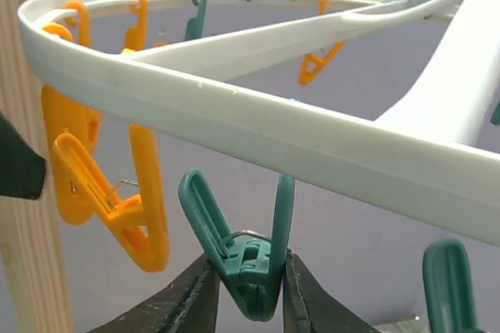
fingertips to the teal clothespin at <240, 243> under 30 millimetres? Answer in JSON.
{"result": true}
